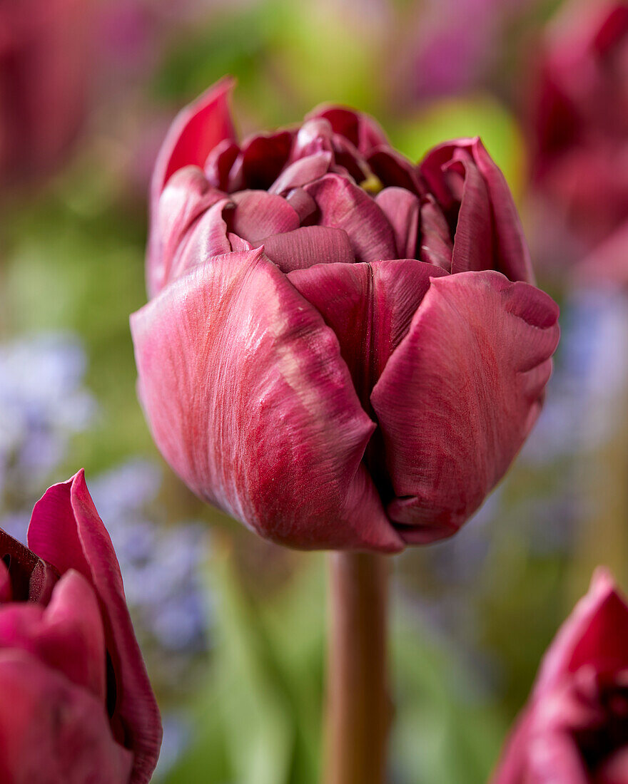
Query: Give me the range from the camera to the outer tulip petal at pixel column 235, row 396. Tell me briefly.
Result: Roughly 7.6 inches from the viewpoint.
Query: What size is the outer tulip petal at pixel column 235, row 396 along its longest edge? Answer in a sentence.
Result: It measures roughly 1.8 inches.
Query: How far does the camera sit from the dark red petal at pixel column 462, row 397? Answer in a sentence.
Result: It's roughly 7.6 inches from the lens.
